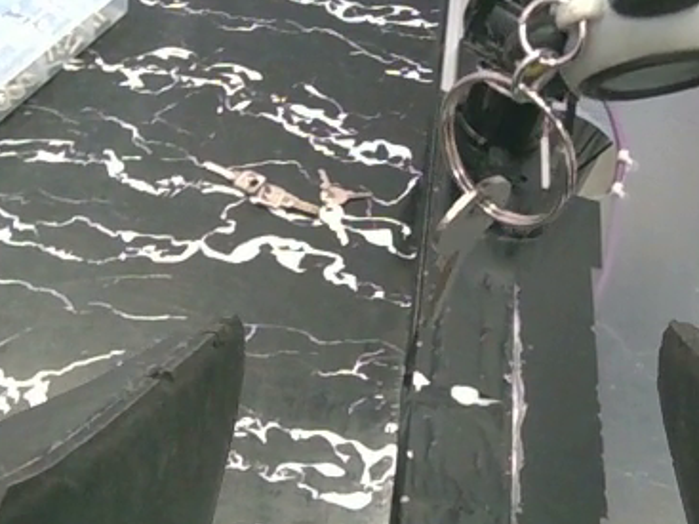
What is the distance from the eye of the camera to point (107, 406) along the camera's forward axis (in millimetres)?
103

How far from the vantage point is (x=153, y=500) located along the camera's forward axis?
113 mm

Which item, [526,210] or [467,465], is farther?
[526,210]

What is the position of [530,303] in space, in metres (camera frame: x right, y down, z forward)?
(0.121, 0.028, 0.535)

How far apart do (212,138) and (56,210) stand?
11.3cm

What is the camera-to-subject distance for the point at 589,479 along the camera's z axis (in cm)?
46.7

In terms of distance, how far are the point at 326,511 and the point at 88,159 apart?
10.76 inches

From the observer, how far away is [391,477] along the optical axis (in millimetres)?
452

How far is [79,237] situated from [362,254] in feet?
0.560

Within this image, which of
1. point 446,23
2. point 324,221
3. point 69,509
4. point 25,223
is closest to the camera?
point 69,509

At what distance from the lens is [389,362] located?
1.618ft

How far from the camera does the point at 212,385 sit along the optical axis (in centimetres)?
13.8

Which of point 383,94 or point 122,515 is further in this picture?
point 383,94

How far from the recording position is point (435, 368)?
498 mm

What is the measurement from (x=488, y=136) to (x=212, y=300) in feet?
0.753

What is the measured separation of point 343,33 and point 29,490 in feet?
2.037

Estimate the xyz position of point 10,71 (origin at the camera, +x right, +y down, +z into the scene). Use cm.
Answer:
(-21.1, -12.1, 54.7)

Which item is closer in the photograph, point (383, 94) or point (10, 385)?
point (10, 385)

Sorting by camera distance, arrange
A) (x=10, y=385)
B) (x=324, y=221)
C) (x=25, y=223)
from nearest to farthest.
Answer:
1. (x=10, y=385)
2. (x=25, y=223)
3. (x=324, y=221)

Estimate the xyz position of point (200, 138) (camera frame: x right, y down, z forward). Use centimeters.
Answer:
(-9.8, -8.4, 57.6)

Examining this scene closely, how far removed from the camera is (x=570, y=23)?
96 mm

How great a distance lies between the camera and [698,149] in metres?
0.658
